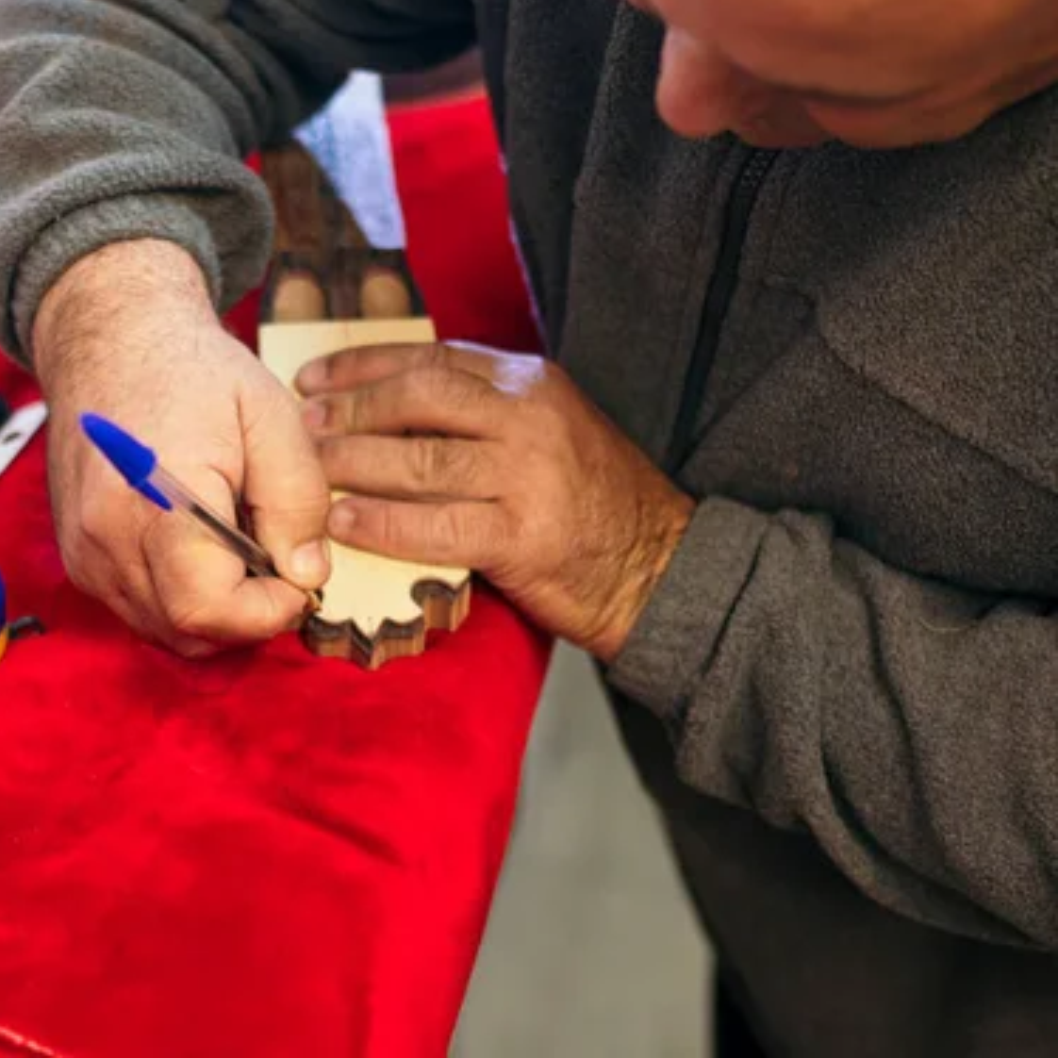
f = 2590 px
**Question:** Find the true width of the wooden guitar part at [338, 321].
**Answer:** About 7.4 centimeters.

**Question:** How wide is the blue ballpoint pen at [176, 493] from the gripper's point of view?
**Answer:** About 1.2 centimeters.

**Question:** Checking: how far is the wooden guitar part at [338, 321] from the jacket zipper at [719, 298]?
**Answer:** About 18.3 centimeters.

